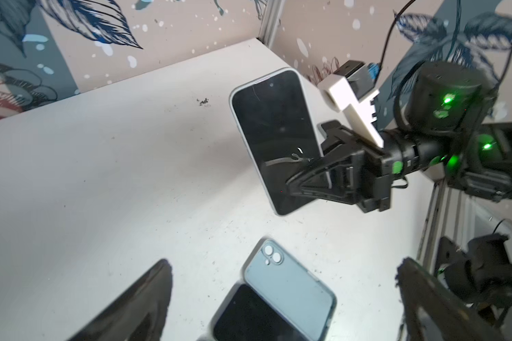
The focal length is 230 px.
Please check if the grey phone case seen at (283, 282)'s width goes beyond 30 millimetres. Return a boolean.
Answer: True
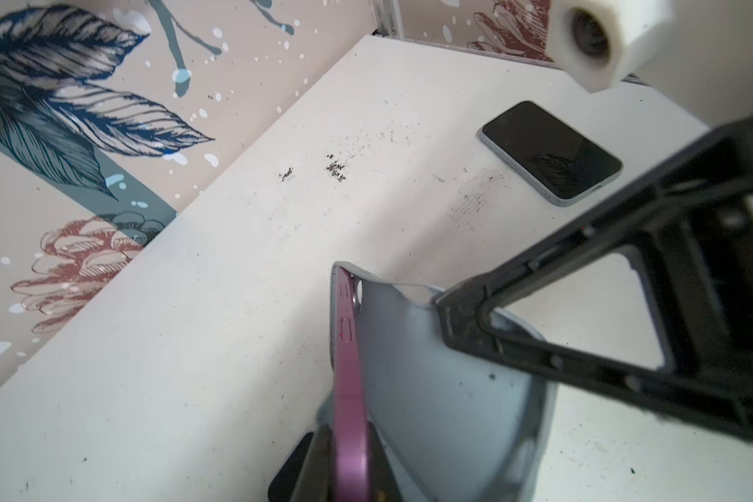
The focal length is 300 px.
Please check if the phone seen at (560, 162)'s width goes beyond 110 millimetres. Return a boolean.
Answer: False
